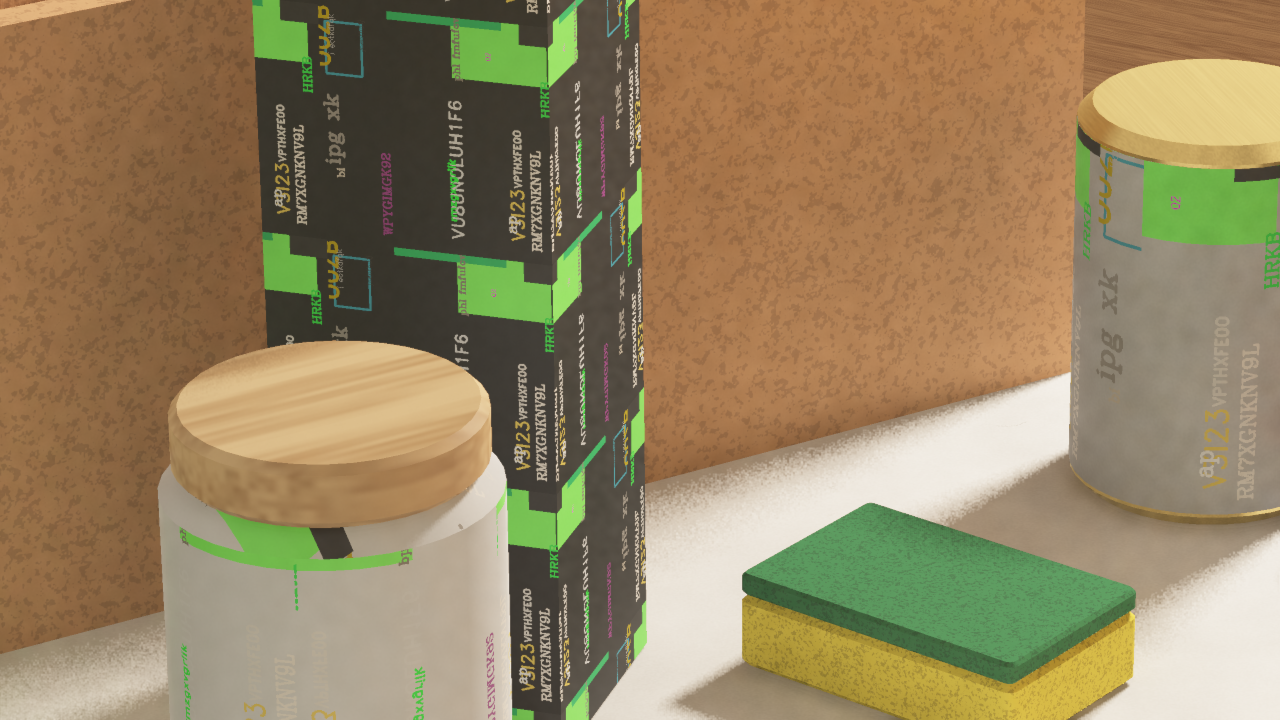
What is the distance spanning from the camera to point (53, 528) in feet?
4.353

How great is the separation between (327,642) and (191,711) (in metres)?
0.044

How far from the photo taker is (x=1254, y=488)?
138.7 cm

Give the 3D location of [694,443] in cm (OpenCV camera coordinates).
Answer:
(1.5, 2.3, 142.7)

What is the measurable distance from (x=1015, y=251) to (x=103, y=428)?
286 millimetres

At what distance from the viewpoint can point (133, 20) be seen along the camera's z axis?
50.70 inches

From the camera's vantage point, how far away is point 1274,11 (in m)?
4.052

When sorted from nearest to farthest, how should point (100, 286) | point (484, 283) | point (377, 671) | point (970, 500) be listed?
point (377, 671) → point (484, 283) → point (100, 286) → point (970, 500)

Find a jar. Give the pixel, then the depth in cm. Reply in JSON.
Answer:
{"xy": [335, 540], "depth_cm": 110.3}

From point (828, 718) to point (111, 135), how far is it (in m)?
0.232

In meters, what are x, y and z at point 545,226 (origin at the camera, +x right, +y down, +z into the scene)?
(-0.022, -0.032, 1.217)

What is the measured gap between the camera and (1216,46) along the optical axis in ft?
13.057

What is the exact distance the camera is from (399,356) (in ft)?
3.774

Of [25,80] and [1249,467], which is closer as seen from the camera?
[25,80]

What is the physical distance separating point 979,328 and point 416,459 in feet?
1.287

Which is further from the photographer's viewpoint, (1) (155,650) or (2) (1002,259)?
(2) (1002,259)

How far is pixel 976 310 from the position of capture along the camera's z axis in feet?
4.802

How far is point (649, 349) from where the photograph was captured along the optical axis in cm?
140.7
